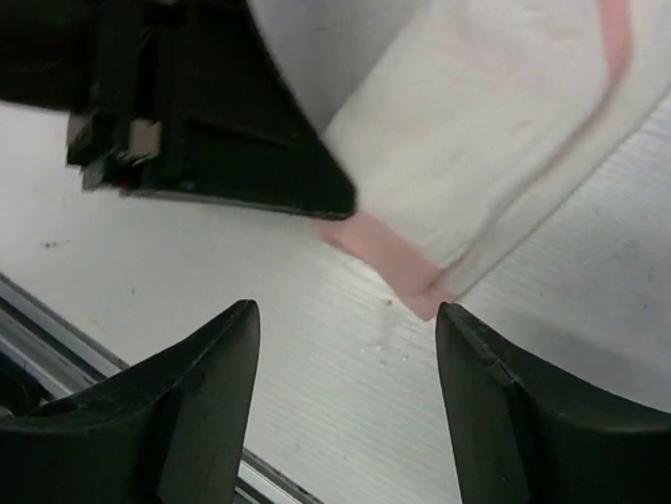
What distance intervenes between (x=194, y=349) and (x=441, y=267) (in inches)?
5.26

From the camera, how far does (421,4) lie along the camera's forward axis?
21.5cm

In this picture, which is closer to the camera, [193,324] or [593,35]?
[593,35]

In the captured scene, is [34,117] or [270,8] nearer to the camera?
[270,8]

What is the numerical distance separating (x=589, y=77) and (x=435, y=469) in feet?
0.564

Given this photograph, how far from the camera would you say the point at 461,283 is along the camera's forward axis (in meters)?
0.219

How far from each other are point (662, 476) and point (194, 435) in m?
0.070

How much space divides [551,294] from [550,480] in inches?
5.89

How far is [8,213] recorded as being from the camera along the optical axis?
13.66 inches

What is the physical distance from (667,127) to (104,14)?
7.22 inches

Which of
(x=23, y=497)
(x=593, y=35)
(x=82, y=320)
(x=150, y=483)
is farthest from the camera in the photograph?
(x=82, y=320)

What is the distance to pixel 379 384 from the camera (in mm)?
240

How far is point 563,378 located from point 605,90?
0.459 feet

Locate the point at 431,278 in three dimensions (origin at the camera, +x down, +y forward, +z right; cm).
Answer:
(1.1, 22.0, 4.0)

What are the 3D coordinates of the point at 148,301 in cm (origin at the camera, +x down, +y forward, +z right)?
(2.7, 29.9, -10.4)

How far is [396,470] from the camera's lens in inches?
9.47

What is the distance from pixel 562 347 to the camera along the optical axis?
204 millimetres

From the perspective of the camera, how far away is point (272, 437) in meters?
0.269

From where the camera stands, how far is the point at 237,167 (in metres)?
0.182

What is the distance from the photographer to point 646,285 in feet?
0.620

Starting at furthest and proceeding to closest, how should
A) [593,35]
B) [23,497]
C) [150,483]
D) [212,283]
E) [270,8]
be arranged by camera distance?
[212,283], [270,8], [593,35], [150,483], [23,497]

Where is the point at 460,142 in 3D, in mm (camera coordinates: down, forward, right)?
(-44, 209, 50)

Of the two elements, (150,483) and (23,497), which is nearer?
(23,497)
